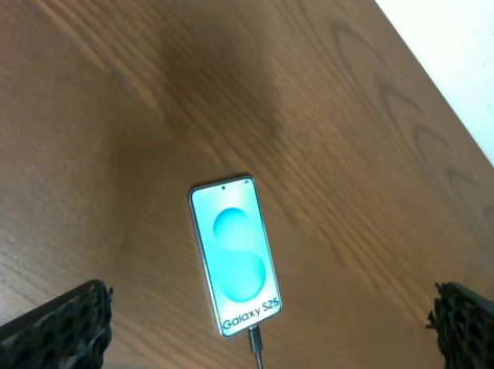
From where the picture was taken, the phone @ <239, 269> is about 13.2 inches away.
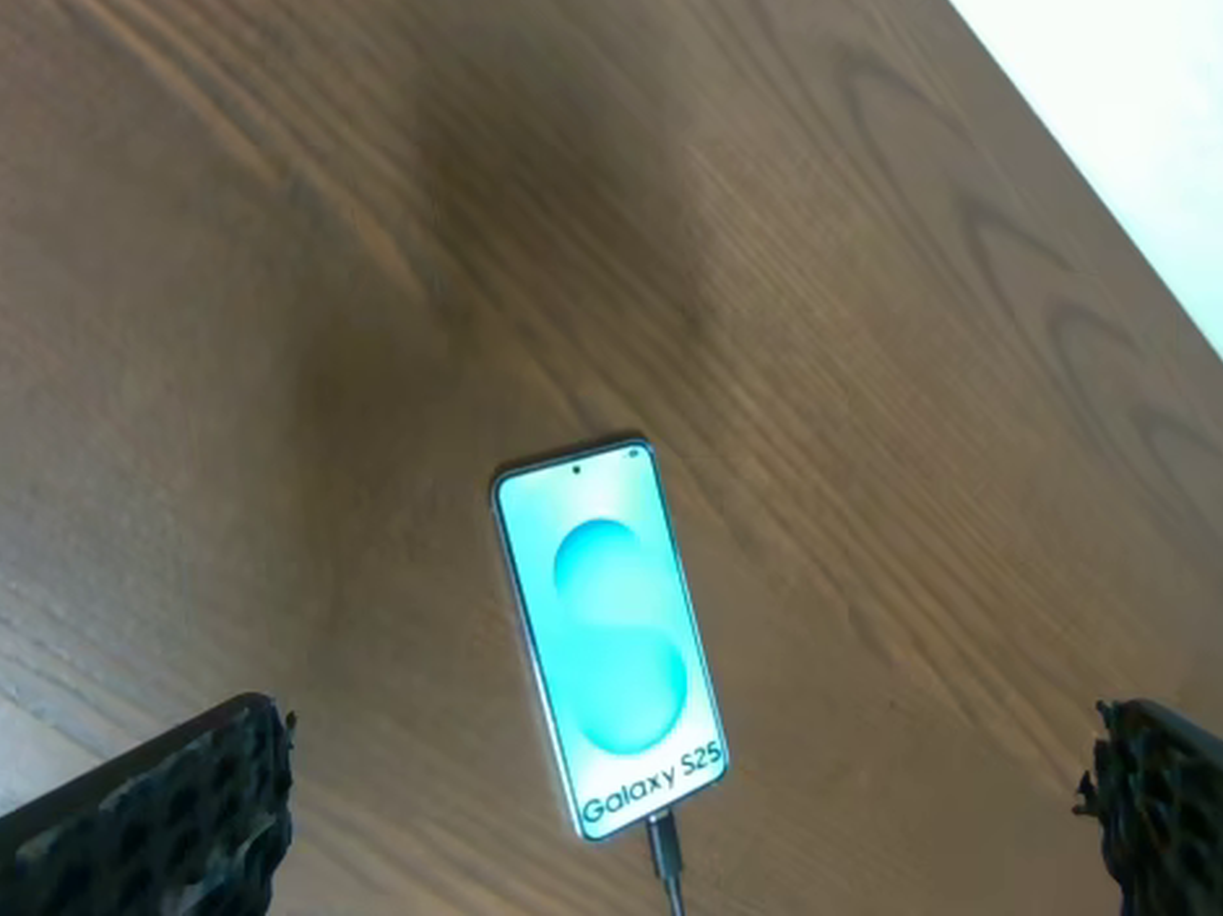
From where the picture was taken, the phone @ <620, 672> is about 13.2 inches away.
